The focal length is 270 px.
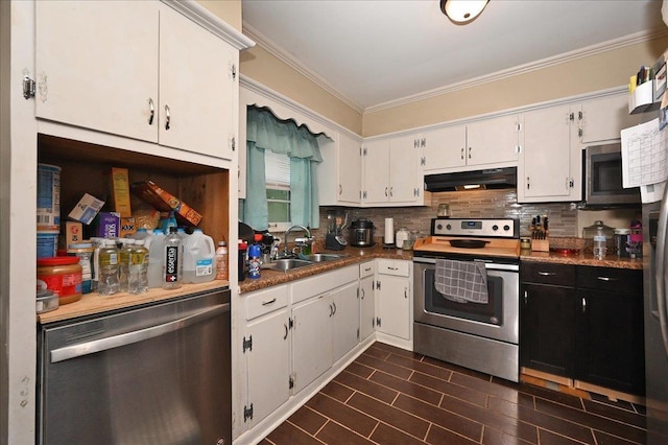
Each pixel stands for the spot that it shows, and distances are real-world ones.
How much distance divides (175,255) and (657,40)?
3730mm

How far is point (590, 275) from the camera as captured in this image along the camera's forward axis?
188 cm

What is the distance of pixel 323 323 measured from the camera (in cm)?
202

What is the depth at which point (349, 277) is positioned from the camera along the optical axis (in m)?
2.33

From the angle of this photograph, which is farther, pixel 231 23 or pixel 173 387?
pixel 231 23

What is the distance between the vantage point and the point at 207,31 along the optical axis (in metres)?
1.28

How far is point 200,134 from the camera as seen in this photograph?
1.27 m

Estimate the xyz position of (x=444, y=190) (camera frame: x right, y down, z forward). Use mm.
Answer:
(1178, -341, 2879)

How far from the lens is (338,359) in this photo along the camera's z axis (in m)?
2.21

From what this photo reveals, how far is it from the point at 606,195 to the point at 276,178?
2684mm

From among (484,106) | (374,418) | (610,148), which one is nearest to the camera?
(374,418)

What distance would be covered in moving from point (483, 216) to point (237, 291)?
252 cm

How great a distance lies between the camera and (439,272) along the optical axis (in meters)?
2.33

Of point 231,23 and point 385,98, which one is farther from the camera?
point 385,98

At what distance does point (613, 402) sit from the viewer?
1834mm

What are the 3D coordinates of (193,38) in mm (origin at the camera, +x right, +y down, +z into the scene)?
(-642, -843, 1230)

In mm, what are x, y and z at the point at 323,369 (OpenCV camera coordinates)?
(-82, 1102, 2021)

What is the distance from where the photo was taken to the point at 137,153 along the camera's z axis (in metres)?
1.10

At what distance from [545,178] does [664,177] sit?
121cm

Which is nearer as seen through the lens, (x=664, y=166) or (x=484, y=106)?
(x=664, y=166)

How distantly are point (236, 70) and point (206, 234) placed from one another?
0.90 m

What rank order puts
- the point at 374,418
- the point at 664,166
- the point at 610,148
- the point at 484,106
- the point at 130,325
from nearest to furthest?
the point at 130,325 < the point at 664,166 < the point at 374,418 < the point at 610,148 < the point at 484,106

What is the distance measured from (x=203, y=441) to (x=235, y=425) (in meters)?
0.18
